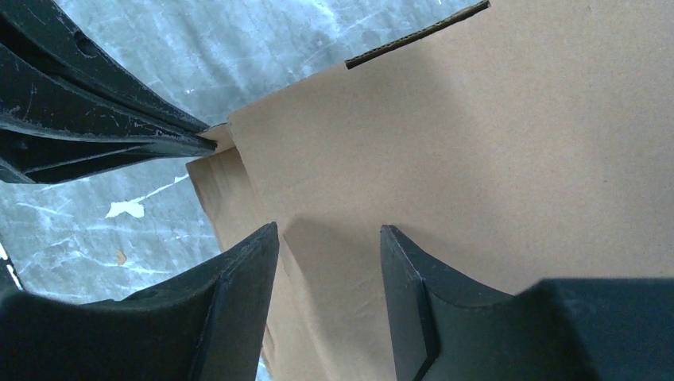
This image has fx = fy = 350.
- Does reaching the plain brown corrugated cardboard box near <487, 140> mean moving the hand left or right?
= right
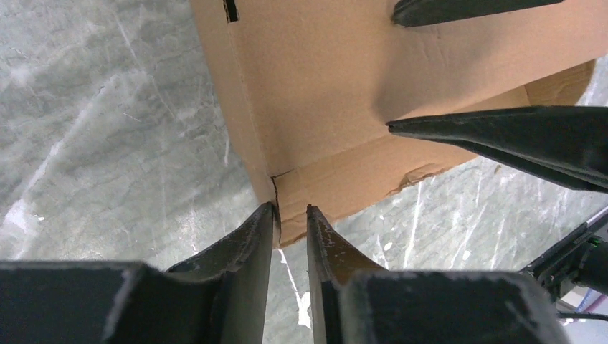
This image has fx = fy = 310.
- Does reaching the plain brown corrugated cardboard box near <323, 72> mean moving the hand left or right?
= right
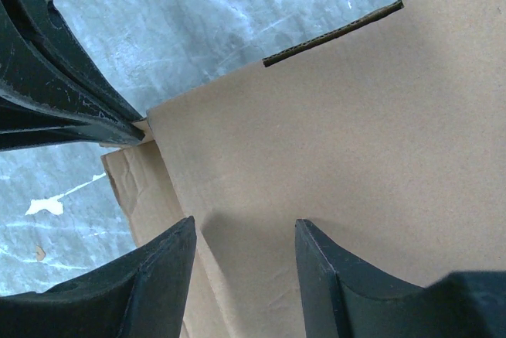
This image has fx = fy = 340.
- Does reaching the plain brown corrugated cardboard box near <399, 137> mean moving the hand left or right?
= right
